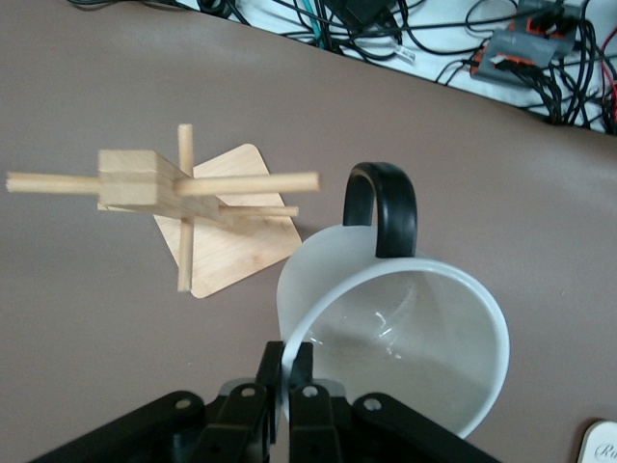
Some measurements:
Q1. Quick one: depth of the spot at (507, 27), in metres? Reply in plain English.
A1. 0.536 metres or so.

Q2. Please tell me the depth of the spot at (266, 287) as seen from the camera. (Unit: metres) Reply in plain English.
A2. About 0.509 metres from the camera.

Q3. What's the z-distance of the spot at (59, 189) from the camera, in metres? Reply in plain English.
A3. The spot at (59, 189) sits about 0.186 metres away.

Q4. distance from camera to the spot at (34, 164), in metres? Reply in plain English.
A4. About 0.482 metres.

